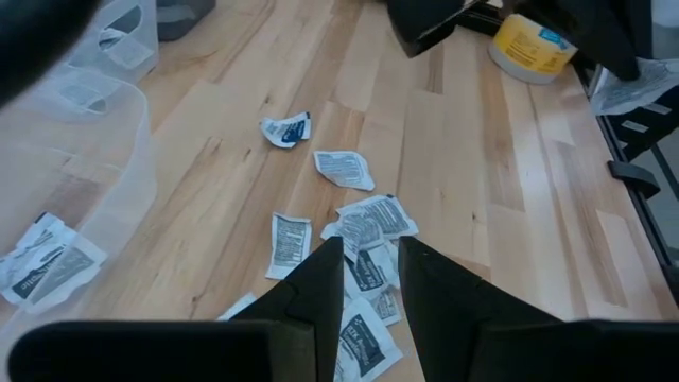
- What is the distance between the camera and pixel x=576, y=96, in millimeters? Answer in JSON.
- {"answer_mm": 501}
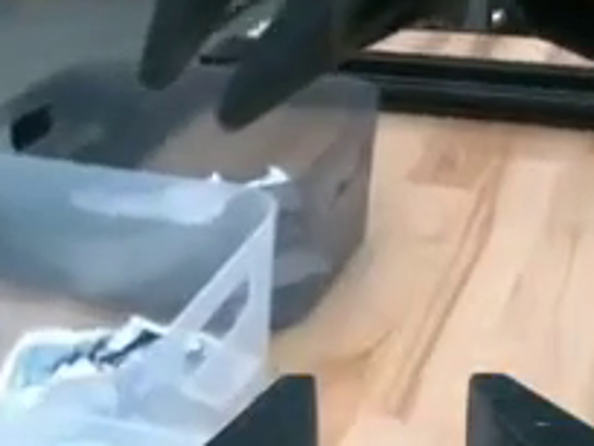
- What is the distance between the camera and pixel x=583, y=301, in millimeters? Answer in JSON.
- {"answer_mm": 451}
